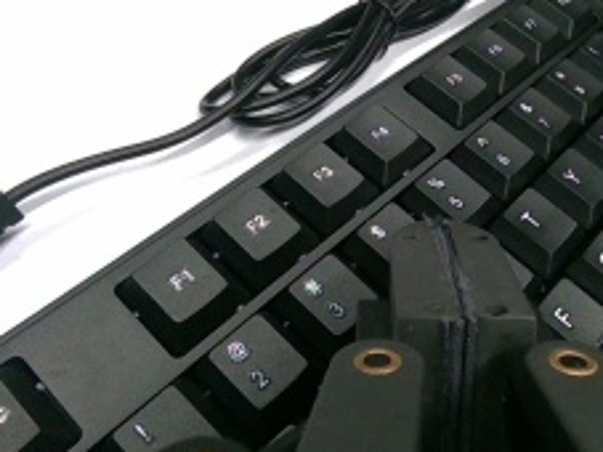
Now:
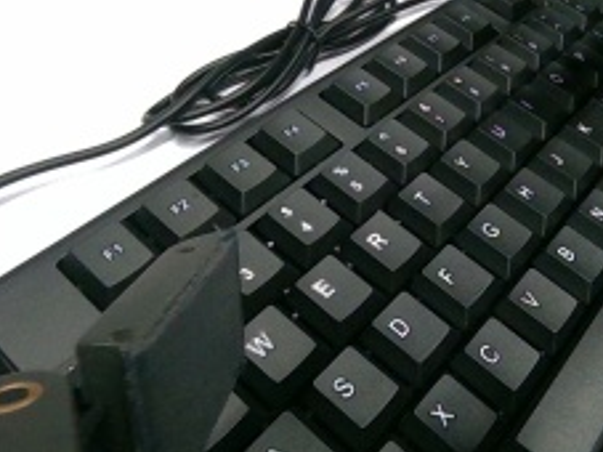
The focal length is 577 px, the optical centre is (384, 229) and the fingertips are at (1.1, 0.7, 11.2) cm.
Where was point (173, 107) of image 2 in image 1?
[237, 96]
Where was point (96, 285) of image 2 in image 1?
[163, 319]
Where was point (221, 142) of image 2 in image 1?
[297, 142]
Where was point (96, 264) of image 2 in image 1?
[163, 294]
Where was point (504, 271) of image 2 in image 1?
out of view
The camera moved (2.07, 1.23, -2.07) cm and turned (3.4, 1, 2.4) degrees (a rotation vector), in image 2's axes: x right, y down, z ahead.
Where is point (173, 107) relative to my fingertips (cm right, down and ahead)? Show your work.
Match in image 1: (237, 96)
Lens distortion: small
Without the rotation = (237, 96) rotated by (-3.4, -1, -2.4) degrees = (223, 137)
Disparity in x = 223 - 173 = 50 px
Pixels from centre = 223 - 384 = -161 px
Depth = (focal length * move right - pixels from centre * move ahead) / disparity = (577 * 2.07 - (-161) * (-2.07)) / 50 = (1194.39 - 333.27) / 50 = 861.12 / 50 = 17.2 cm
Right of the camera = (x - centre x) * depth / focal length = (173 - 384) * 17.2 / 577 = -6.3 cm
Down from the camera = (y - centre y) * depth / focal length = (107 - 229) * 17.2 / 577 = -3.6 cm
From the fingertips = (right, down, depth) - fingertips = (-6.3, -3.6, 17.2) - (1.1, 0.7, 11.2) = (-7.4, -4.3, 6.0) cm
Would the fingertips close on that exact spot? no
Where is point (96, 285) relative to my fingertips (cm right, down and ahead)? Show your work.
Match in image 1: (163, 319)
Lens distortion: small
Without the rotation = (163, 319) rotated by (-3.4, -1, -2.4) degrees = (153, 365)
Disparity in y = 365 - 285 = 80 px
Pixels from centre = 365 - 229 = 136 px
Depth = (focal length * move down - pixels from centre * move ahead) / disparity = (577 * 1.23 - 136 * (-2.07)) / 80 = (709.71 - (-281.52)) / 80 = 991.23 / 80 = 12.4 cm
Right of the camera = (x - centre x) * depth / focal length = (96 - 384) * 12.4 / 577 = -6.2 cm
Down from the camera = (y - centre y) * depth / focal length = (285 - 229) * 12.4 / 577 = 1.2 cm
From the fingertips = (right, down, depth) - fingertips = (-6.2, 1.2, 12.4) - (1.1, 0.7, 11.2) = (-7.3, 0.5, 1.2) cm
Would the fingertips close on that exact spot? no
